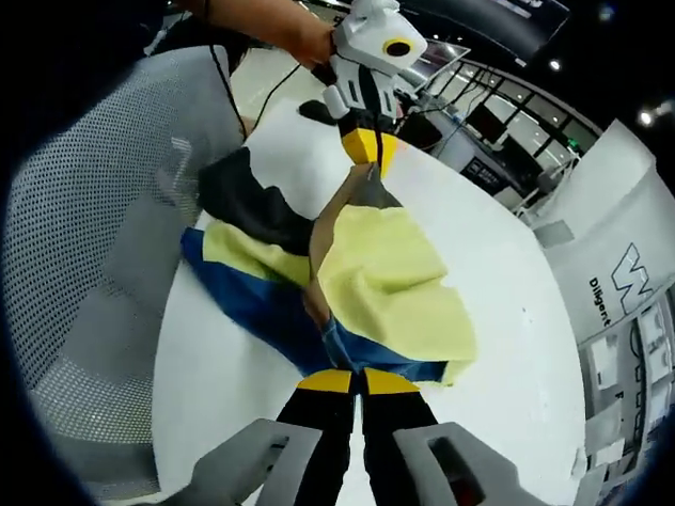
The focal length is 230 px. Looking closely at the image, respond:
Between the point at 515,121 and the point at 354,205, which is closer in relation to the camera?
the point at 354,205

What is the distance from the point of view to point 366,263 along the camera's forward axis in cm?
20.4

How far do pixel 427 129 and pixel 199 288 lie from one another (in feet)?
8.721

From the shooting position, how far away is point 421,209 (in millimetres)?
375

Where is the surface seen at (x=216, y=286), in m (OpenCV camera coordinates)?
(-0.101, 0.027, 0.167)

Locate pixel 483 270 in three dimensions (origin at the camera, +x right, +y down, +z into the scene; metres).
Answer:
(0.268, 0.030, 0.354)

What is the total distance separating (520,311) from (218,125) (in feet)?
2.027

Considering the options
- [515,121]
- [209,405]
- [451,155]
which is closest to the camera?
[209,405]

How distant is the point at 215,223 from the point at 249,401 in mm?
157

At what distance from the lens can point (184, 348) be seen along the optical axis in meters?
0.133

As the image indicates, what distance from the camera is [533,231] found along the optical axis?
161.7 centimetres

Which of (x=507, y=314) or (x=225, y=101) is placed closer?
(x=225, y=101)

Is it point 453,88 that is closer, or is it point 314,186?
point 314,186

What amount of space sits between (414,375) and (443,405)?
5.8 centimetres

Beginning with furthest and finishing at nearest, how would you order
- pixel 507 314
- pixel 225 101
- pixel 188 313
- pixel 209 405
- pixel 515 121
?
pixel 515 121 → pixel 507 314 → pixel 225 101 → pixel 188 313 → pixel 209 405

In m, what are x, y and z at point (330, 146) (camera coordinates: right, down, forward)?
(-0.014, -0.194, 0.379)

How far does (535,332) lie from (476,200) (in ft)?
1.335

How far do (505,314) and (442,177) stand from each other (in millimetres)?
379

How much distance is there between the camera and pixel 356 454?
0.424 ft

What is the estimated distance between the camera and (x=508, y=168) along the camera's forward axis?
1958 mm

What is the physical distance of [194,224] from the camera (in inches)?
7.85

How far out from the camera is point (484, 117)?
6.283 ft

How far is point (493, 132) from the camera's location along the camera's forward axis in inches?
80.47
